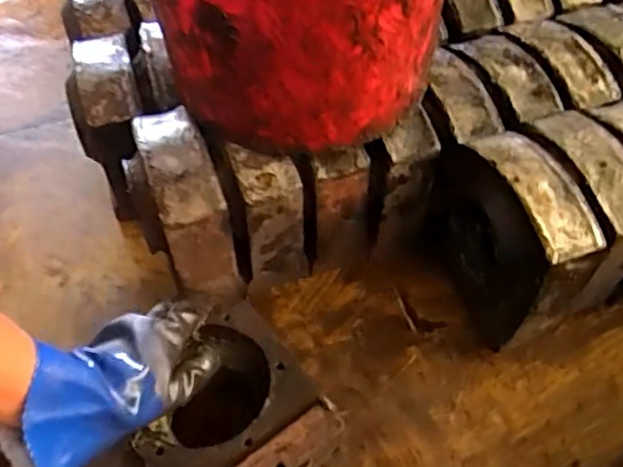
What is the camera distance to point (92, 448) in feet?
1.583

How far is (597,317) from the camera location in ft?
2.352

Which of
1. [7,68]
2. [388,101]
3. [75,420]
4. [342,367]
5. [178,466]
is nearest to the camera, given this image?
[75,420]

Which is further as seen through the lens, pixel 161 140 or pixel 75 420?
pixel 161 140

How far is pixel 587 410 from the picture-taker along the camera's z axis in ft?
2.117

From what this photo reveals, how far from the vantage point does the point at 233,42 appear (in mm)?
521

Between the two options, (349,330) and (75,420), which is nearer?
(75,420)

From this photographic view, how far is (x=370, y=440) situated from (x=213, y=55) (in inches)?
15.62

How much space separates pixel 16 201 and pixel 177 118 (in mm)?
339

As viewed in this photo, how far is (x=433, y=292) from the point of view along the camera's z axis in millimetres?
742

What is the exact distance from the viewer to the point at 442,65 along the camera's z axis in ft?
2.285

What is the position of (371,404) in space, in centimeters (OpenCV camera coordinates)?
(6.2, 17.6, 64.5)

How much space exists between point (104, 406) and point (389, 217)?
36.7 cm

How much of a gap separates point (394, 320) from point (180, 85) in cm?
34.7

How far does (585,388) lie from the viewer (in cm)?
66.1

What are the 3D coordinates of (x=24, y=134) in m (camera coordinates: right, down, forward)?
(-0.431, -0.149, 0.943)

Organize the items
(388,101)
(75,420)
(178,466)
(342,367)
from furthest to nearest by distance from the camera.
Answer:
(342,367), (388,101), (178,466), (75,420)

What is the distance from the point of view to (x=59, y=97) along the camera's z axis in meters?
1.010

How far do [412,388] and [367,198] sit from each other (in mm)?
210

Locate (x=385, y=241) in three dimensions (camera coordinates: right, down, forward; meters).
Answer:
(0.087, 0.010, 0.740)

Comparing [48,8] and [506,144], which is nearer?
[506,144]

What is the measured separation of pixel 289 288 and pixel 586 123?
1.225 ft

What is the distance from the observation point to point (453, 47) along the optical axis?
0.747 meters
